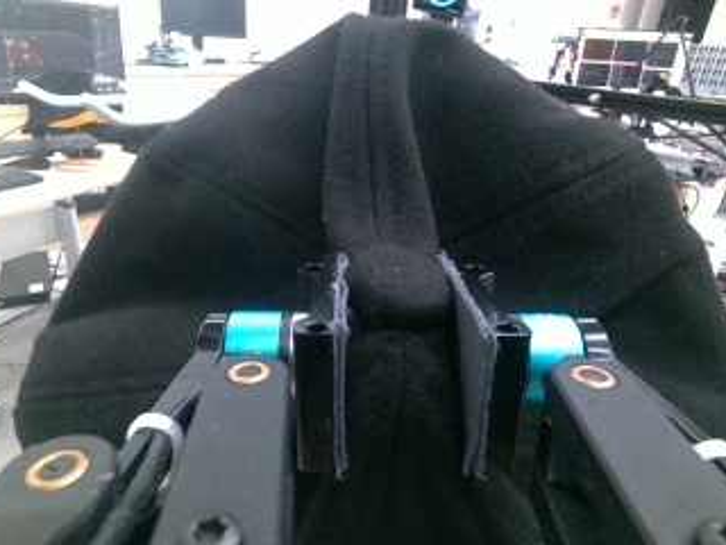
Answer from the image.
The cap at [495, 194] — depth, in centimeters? 16.6 cm.
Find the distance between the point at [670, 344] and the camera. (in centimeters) 14.9 cm.
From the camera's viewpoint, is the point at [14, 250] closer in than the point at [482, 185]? No.
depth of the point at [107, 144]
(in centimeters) 169.2 cm.
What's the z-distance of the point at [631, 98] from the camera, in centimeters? 107.5 cm.
